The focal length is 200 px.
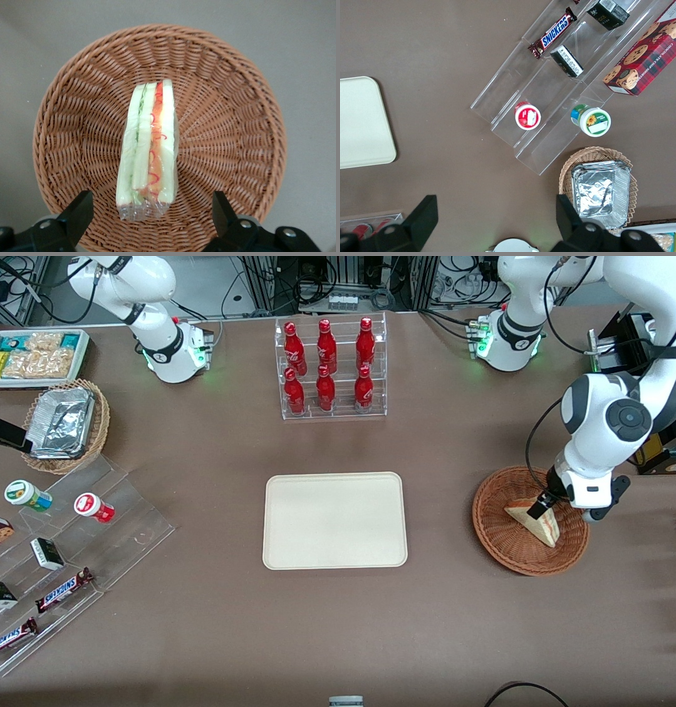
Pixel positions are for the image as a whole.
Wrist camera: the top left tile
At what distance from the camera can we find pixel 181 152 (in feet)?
0.899

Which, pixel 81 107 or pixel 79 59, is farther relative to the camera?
pixel 81 107

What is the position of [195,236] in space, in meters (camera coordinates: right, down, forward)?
(0.034, 0.141, 0.267)

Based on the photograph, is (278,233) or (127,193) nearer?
(278,233)

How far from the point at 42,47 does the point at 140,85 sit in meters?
0.150

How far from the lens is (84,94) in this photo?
0.253 meters

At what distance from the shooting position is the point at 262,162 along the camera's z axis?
249 millimetres

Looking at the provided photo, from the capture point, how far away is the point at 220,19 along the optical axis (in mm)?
274

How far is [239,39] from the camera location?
278mm

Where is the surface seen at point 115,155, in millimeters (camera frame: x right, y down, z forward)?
(-73, 37, 276)

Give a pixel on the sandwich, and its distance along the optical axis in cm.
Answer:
(148,147), 17.9 cm

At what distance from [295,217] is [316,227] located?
0.036 meters

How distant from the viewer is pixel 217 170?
275 mm

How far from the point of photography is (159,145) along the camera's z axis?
0.596ft

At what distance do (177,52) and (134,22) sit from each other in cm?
8.2

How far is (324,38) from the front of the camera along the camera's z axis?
28.0 cm

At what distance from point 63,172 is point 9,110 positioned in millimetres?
121

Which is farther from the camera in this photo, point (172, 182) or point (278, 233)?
point (172, 182)

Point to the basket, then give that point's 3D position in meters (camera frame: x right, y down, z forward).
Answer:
(231, 131), at (0.083, 0.004, 0.273)
